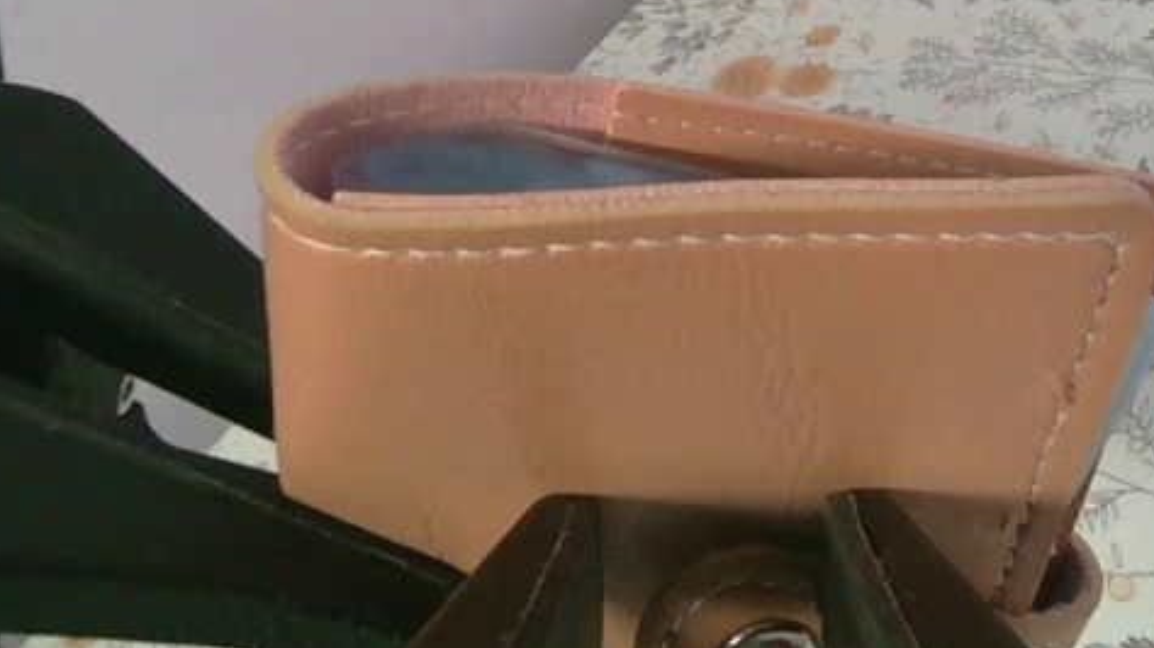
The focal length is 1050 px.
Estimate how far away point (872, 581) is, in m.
0.076
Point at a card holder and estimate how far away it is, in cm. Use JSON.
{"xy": [848, 320], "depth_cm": 8.0}
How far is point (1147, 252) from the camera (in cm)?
7.6
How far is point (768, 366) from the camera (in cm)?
8.2
